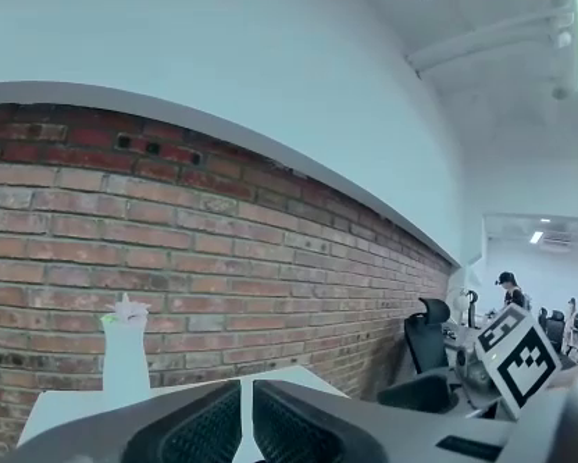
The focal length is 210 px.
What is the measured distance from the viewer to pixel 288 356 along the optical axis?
2.354 ft

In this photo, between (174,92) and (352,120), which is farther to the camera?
(352,120)

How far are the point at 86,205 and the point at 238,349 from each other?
601 millimetres

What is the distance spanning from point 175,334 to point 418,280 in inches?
70.54

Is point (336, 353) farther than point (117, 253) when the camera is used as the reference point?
Yes

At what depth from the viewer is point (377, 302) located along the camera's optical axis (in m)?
1.148

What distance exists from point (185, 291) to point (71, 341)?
1.088 ft

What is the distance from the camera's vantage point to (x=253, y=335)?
0.625 meters

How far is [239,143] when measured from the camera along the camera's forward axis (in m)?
0.576

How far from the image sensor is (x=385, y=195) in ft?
3.012

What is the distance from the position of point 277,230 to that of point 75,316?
63.7 cm

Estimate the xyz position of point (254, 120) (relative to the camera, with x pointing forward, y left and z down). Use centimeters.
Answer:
(51.4, 7.5, -28.1)

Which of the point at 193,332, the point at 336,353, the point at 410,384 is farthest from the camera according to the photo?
the point at 336,353

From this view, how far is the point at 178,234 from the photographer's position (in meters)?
0.503

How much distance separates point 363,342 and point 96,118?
1.449m

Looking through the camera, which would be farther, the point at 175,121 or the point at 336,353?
the point at 336,353

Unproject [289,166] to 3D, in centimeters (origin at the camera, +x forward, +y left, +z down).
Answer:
(70.0, -0.6, -21.3)

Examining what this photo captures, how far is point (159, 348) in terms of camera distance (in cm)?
43.0

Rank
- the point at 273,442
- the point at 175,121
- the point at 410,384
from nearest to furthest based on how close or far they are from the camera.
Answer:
the point at 273,442, the point at 410,384, the point at 175,121

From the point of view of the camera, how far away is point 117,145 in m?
0.417

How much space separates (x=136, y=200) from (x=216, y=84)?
0.342 metres

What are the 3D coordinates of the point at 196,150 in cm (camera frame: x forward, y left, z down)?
(55.2, 24.6, -23.5)

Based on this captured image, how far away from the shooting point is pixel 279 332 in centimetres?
69.7
